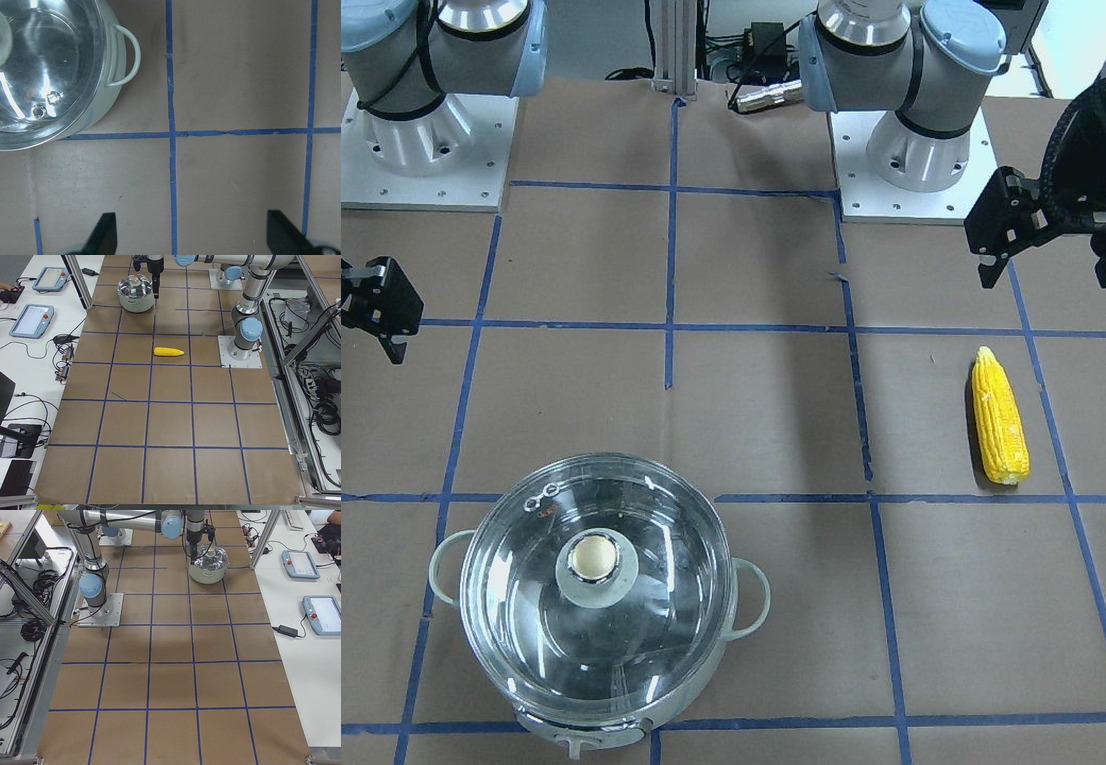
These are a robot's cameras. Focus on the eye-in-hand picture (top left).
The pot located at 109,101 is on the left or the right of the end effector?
left
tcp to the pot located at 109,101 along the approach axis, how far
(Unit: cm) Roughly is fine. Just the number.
18
